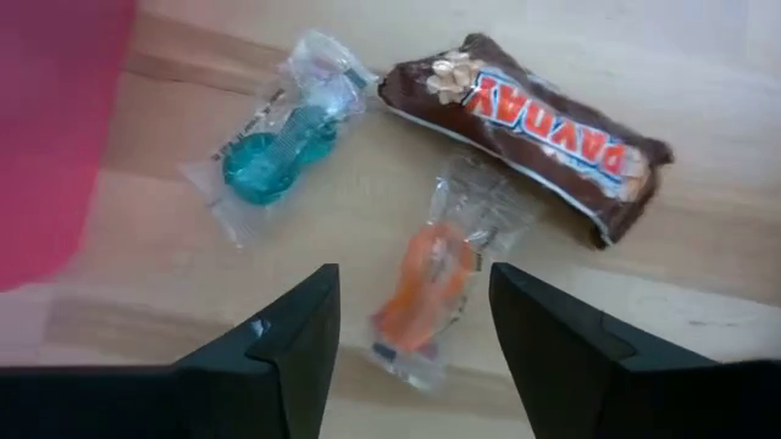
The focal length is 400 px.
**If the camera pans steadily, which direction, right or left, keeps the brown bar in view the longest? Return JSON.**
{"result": "right"}

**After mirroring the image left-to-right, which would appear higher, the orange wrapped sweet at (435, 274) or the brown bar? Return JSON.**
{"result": "the brown bar"}

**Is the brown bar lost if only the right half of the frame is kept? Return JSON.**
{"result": "no"}

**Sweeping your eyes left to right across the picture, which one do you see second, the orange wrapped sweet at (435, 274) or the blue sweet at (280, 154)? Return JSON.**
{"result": "the orange wrapped sweet"}

